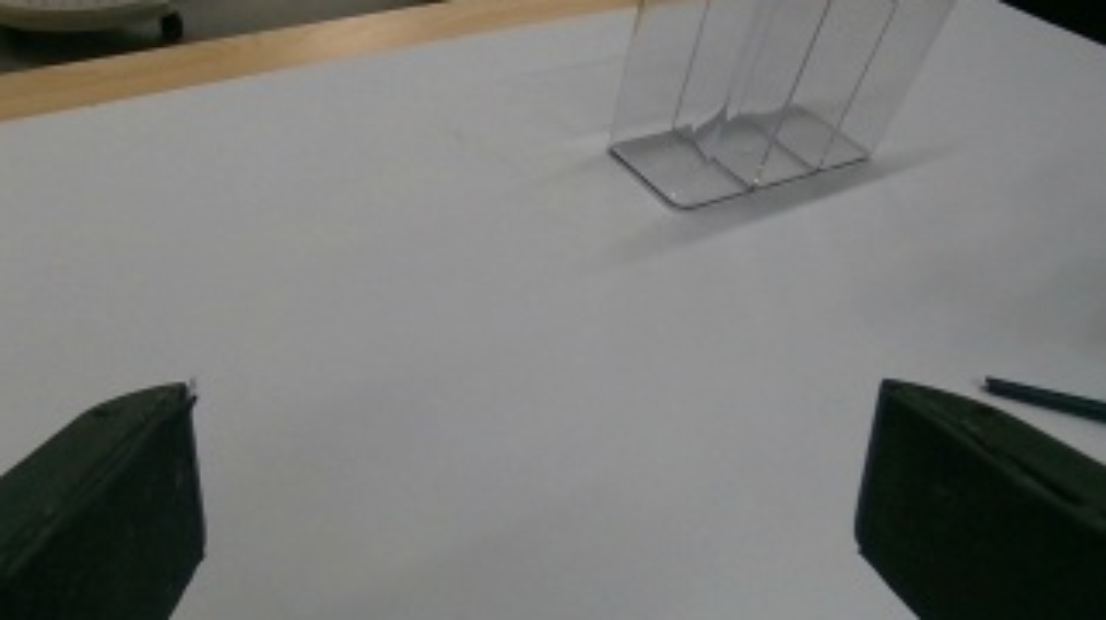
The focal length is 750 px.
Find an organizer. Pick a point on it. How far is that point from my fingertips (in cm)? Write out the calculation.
Where the fingertips would meet: at (520, 414), depth ≈ 11.2 cm
Organizer: at (776, 46), depth ≈ 27.6 cm
Ahead = object depth − fingertip depth = 27.6 − 11.2 = 16.4 cm
Right of the fingertips ≈ 11.2 cm
Down from the fingertips ≈ -12.7 cm
Distance = √(ahead² + right² + down²) = √(16.4² + 11.2² + (-12.7)²) = 23.6 cm
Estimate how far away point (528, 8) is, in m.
0.516
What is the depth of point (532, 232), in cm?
30.7
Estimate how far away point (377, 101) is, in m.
0.374
